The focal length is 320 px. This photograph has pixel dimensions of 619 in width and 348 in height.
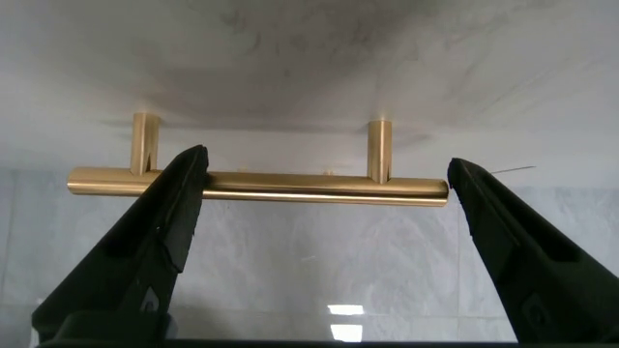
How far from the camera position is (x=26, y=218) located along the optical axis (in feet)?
1.604

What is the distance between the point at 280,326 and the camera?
0.494 m

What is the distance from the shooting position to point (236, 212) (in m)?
0.489

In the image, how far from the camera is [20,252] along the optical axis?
1.610 feet

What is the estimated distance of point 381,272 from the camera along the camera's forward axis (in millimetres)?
496

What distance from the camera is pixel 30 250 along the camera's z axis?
49.0cm

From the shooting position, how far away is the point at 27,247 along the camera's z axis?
490 millimetres
